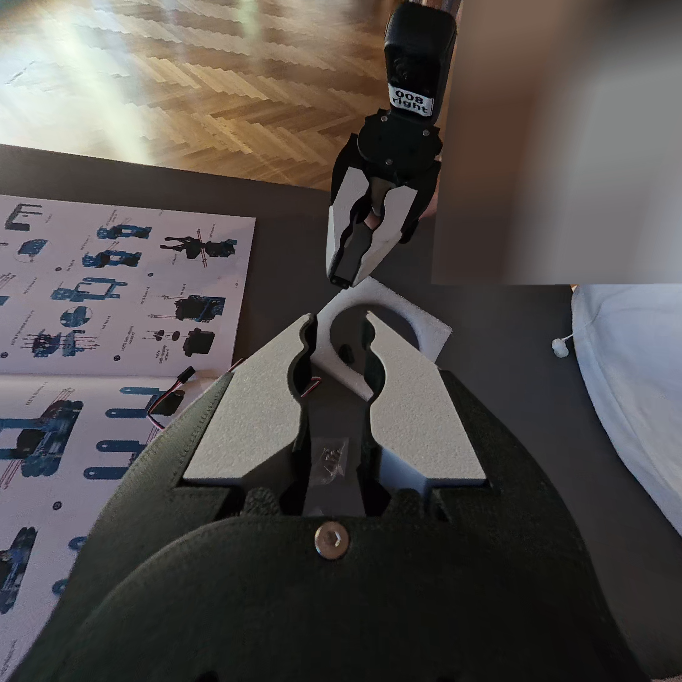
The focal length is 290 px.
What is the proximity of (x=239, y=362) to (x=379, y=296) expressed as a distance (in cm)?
15.6

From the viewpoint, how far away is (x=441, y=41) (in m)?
0.178

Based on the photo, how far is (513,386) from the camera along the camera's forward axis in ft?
0.946

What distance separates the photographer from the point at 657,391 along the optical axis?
24.7 cm

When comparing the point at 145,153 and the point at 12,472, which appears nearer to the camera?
the point at 12,472

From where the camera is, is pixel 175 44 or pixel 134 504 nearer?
pixel 134 504

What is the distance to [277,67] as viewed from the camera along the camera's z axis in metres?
2.882

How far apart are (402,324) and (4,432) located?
33.2cm

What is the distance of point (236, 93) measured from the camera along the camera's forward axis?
253.9cm

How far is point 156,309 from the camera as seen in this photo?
0.276 meters

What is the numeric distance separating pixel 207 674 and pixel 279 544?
1.6cm

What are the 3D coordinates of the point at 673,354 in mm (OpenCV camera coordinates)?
(272, 11, 234)

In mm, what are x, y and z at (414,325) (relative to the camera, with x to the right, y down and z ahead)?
(76, -16, 298)

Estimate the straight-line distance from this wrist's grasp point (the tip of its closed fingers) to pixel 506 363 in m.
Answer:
0.232

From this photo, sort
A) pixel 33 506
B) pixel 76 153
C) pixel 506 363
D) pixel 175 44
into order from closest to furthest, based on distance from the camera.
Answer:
pixel 33 506
pixel 506 363
pixel 76 153
pixel 175 44

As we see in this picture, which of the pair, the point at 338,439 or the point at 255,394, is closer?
the point at 255,394

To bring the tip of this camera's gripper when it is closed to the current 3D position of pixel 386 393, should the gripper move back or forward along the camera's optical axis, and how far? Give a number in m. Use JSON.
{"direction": "back", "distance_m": 0.067}

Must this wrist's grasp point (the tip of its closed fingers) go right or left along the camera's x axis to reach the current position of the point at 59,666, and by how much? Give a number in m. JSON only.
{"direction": "left", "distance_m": 0.038}

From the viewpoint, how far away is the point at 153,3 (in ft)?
10.601

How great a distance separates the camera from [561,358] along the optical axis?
312 mm

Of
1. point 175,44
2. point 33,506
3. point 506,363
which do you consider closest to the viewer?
point 33,506

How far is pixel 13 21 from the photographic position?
2.602 metres

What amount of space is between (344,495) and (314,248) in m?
0.262

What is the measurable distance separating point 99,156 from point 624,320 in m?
2.779

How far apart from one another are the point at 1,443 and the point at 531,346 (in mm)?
466

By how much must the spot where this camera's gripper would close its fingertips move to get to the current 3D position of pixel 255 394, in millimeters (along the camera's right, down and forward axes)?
(-25, 30, -66)

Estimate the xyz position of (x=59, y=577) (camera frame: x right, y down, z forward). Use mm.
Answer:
(-175, 147, 178)
